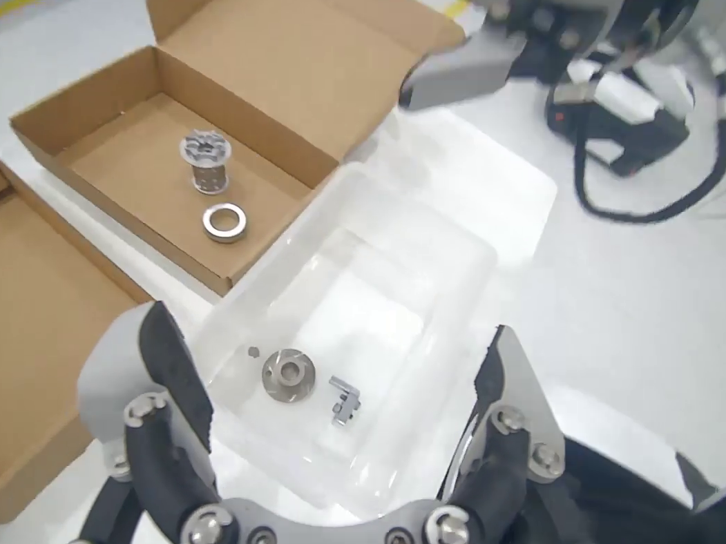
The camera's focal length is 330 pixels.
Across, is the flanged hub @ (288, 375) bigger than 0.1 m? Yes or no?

no

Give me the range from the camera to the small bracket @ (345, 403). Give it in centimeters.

34.8 cm

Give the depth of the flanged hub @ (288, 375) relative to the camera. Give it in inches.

13.6 in

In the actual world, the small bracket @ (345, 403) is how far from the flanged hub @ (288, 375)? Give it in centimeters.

6.7 cm

